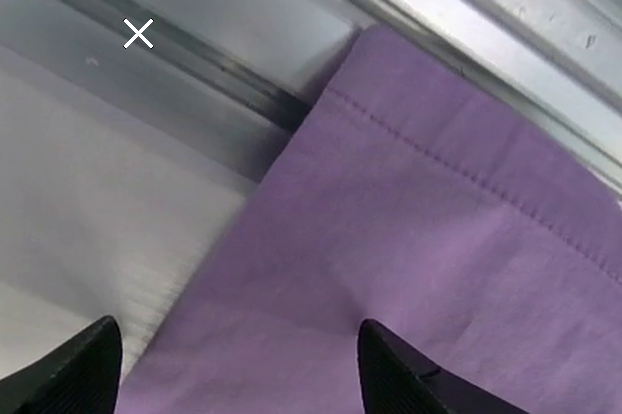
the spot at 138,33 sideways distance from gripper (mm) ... left 21
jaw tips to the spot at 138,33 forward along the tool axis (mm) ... 37
